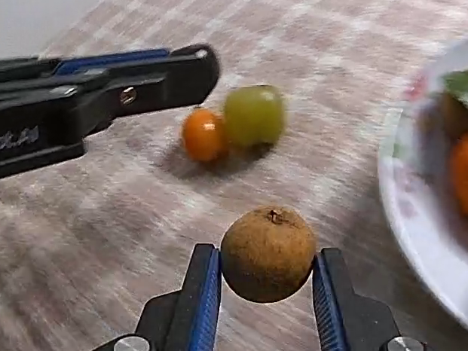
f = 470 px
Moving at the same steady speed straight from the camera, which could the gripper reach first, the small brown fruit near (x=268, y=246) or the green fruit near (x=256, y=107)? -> the small brown fruit
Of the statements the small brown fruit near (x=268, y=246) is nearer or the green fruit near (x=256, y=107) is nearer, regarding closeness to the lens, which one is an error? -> the green fruit is nearer
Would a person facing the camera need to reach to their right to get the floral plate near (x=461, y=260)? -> no
